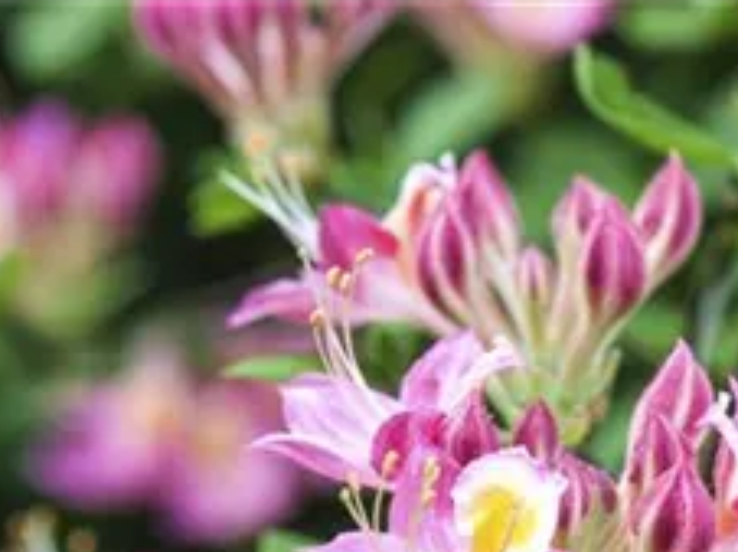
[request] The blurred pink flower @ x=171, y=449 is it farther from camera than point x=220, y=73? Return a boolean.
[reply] true
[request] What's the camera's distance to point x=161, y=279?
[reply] The depth is 109.5 centimeters.
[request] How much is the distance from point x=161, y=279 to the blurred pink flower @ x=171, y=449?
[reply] It's about 7.6 centimeters.
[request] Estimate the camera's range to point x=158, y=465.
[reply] The depth is 103.6 centimeters.
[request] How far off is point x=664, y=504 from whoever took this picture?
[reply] It's roughly 54.6 centimeters from the lens.
